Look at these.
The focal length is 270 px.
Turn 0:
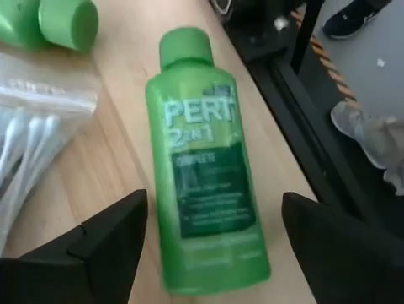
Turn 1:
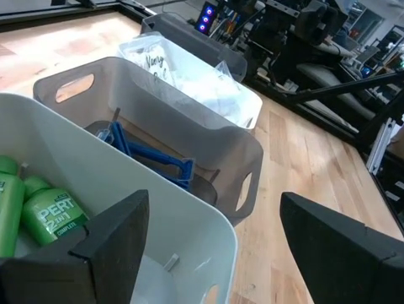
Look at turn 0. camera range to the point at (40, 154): 10.7 cm
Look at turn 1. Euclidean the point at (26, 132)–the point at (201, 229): 16.0 cm
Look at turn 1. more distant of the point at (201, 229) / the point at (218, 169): the point at (218, 169)
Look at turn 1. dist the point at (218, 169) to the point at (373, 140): 61.5 cm
